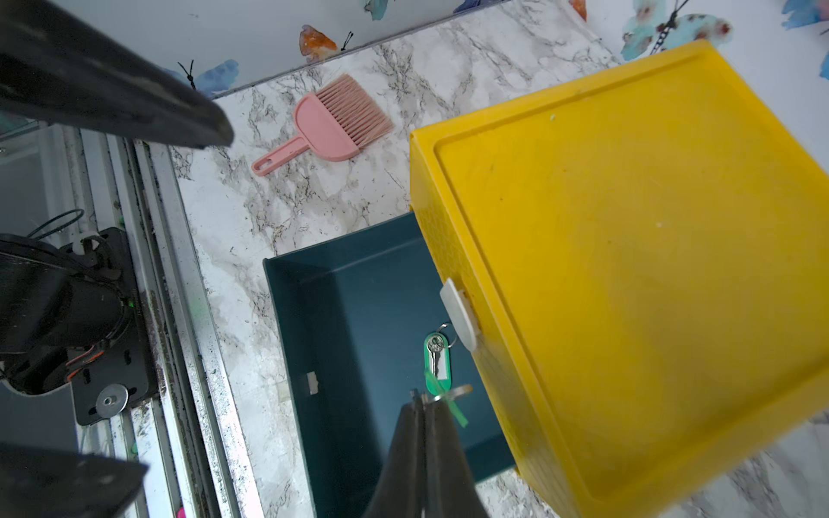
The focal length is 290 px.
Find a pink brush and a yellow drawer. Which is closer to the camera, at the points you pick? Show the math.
Pink brush: pixel (341, 121), depth ≈ 42.2 cm
Yellow drawer: pixel (620, 203), depth ≈ 14.7 cm
Comparison: 14.7 < 42.2
Answer: yellow drawer
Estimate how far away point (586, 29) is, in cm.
51.1
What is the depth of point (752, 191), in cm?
15.2
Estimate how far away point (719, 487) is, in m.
0.308
